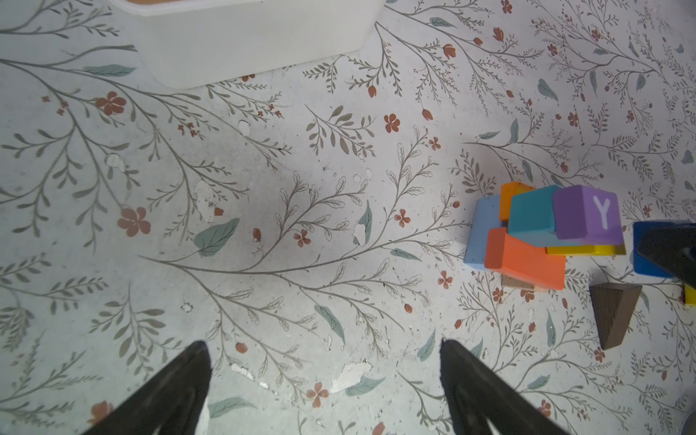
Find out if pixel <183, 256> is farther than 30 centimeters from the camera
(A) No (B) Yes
A

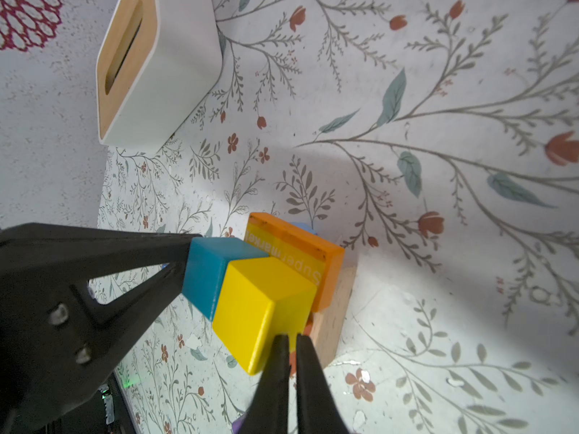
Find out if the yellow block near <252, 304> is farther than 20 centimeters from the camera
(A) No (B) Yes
A

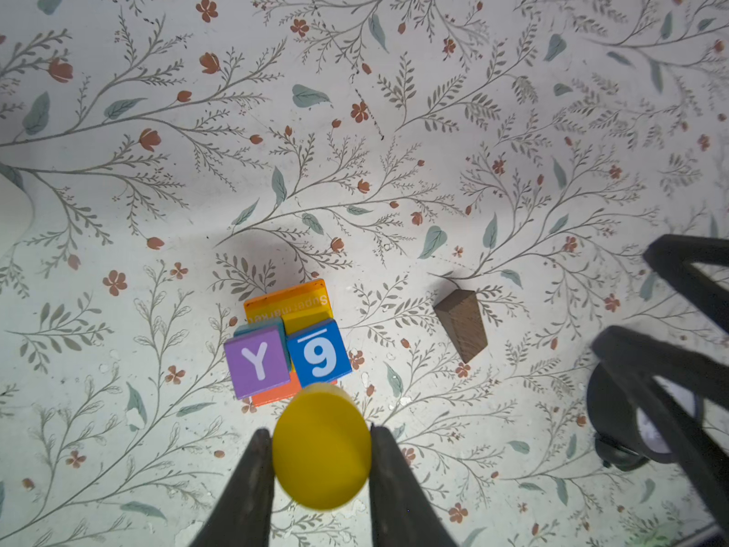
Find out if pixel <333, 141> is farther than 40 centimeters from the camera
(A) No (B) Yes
A

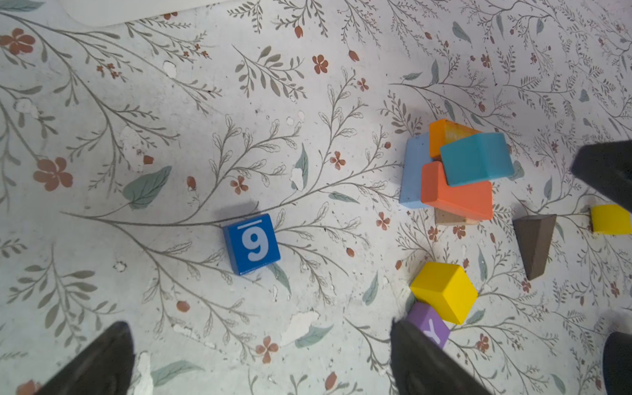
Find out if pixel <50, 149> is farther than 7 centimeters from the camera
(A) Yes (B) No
A

